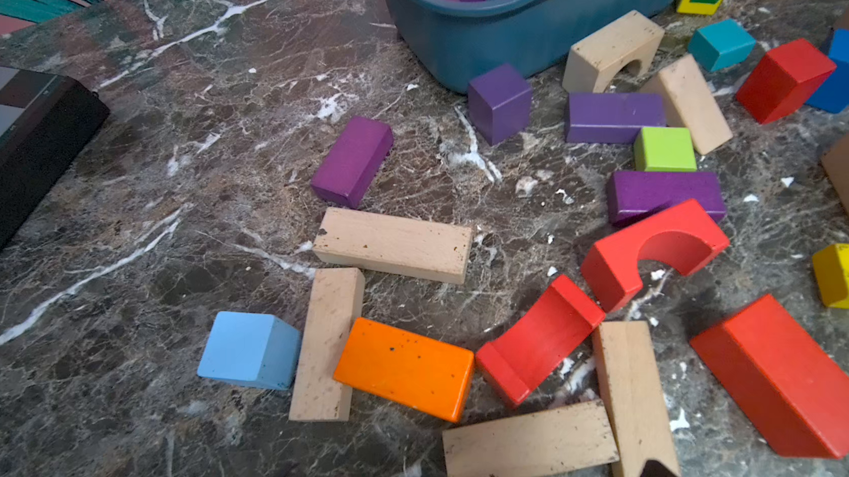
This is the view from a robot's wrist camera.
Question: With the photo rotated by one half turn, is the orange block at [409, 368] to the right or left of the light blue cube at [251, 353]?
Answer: left

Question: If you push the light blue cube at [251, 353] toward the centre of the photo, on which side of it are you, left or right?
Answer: left

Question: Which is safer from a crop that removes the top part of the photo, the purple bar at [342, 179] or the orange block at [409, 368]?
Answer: the orange block

